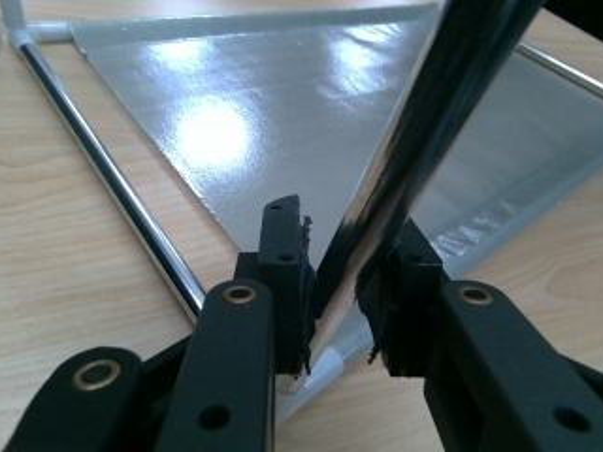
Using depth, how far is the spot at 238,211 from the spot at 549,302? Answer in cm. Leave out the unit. 15.7
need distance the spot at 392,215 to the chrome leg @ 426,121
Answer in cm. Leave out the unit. 1.9
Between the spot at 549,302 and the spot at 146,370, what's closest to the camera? spot at 146,370
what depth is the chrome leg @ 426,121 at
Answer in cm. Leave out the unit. 6.4
